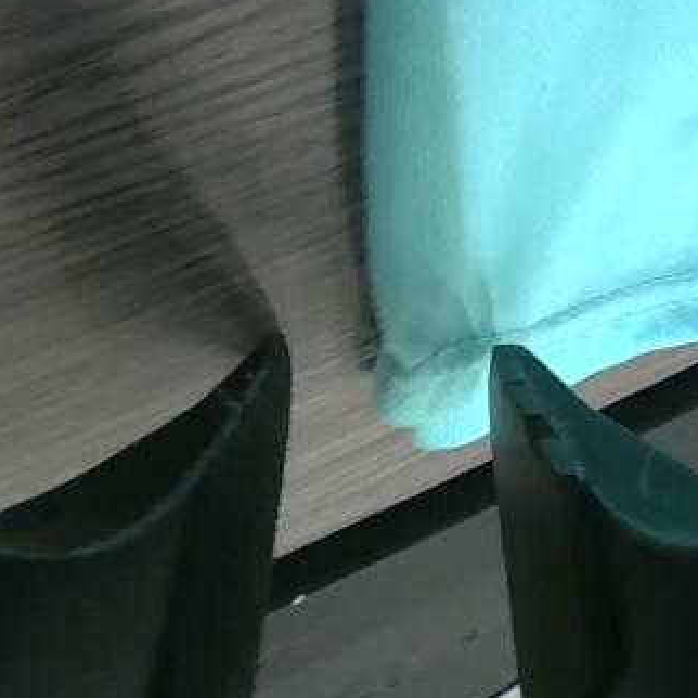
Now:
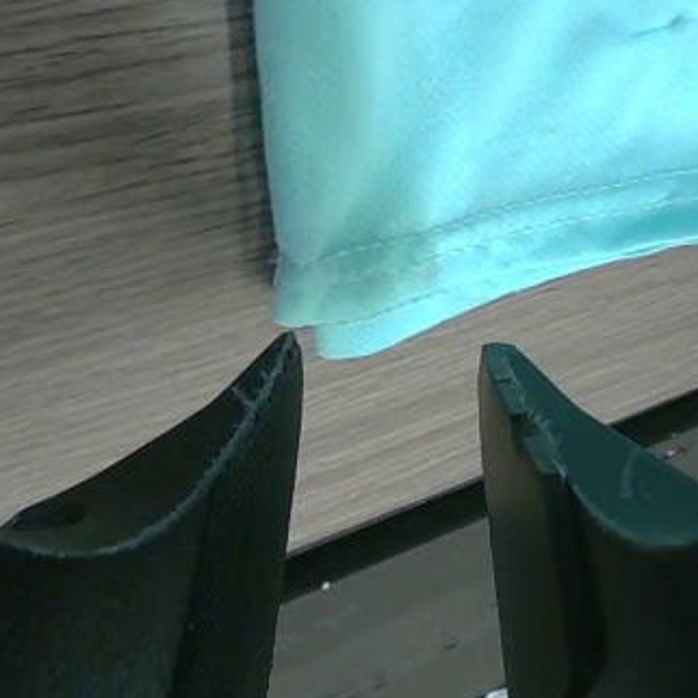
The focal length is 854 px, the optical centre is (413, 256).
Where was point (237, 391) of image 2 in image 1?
on the gripper
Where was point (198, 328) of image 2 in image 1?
[29, 358]
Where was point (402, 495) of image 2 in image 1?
[372, 499]
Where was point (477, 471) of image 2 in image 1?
[467, 463]
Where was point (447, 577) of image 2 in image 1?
[452, 573]
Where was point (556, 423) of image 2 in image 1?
on the gripper
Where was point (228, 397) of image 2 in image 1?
on the gripper
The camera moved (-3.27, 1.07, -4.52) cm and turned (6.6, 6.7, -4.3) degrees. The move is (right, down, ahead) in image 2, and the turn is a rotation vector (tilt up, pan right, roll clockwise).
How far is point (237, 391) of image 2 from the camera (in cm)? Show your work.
In image 1: it moves with the camera, so can't triangulate
Depth by eye ≈ 11.8 cm
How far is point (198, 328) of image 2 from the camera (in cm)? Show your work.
In image 1: (29, 358)
Lens distortion: small
With the camera's turn undone = (29, 358) rotated by (-6.6, -6.7, 4.3) degrees = (-119, 434)
Parallax in x = -119 - 198 = -317 px
Pixels from centre = -119 - 413 = -532 px
Depth = (focal length · move right - pixels from centre · move ahead) / parallax = (854 · (-3.27) - (-532) · (-4.52)) / (-317) = (-2792.58 - 2404.64) / (-317) = -5197.22 / (-317) = 16.4 cm
